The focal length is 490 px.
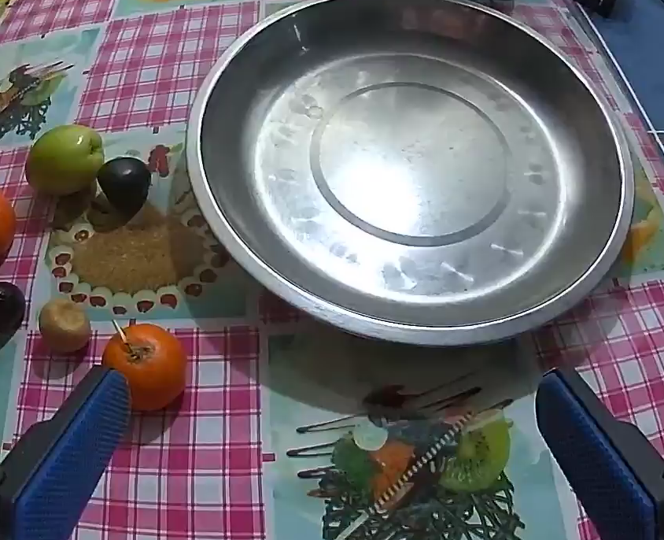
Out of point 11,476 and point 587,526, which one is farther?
point 587,526

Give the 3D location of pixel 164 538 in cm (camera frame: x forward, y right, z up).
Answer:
(16.0, -6.5, -10.6)

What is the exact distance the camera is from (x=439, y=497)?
16.9 cm

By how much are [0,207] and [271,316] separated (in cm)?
15.8

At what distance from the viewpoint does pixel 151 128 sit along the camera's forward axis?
262 mm

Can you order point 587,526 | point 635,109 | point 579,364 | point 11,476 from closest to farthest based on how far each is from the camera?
point 11,476
point 587,526
point 579,364
point 635,109

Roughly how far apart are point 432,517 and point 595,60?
0.325 metres

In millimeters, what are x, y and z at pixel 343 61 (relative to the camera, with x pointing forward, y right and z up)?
(284, 7, 131)

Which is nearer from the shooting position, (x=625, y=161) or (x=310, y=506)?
(x=310, y=506)

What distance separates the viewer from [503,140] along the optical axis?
0.261 m

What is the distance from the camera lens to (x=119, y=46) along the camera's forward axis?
0.295m

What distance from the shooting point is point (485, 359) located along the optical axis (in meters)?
0.202

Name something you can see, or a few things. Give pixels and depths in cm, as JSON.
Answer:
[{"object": "wide shallow stainless-steel plate", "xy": [600, 131], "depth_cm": 23.4}]

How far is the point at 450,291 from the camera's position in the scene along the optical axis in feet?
0.723

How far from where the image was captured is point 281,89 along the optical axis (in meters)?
0.269

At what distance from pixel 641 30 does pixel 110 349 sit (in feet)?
1.502

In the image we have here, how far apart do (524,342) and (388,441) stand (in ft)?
0.252

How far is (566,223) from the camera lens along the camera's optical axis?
9.12 inches
